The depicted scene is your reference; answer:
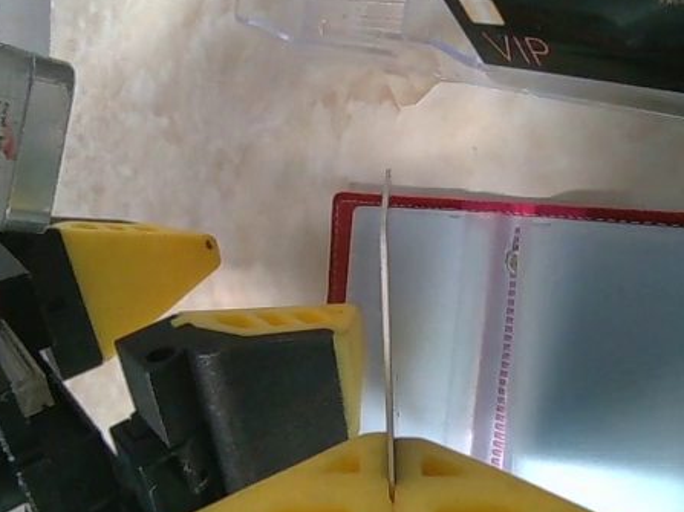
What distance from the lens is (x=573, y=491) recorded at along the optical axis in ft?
0.49

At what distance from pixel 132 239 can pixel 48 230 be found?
0.03m

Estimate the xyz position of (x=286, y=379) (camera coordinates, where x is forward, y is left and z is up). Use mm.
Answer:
(147, 13, -30)

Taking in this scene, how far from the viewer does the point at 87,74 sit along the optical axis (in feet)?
1.64

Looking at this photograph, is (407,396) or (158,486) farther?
(407,396)

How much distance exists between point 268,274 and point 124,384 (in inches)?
7.95

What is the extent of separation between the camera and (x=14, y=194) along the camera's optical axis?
0.15 m

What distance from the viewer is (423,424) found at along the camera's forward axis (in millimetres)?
192

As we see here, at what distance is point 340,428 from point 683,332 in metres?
0.09

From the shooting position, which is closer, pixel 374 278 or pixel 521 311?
pixel 521 311

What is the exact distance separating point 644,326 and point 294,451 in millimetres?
90

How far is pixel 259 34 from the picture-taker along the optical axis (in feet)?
0.92

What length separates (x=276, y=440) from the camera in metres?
0.15

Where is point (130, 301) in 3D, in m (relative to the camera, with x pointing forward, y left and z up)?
(0.247, 0.083, -0.018)

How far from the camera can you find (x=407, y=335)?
0.652 ft

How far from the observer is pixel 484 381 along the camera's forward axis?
0.17 metres
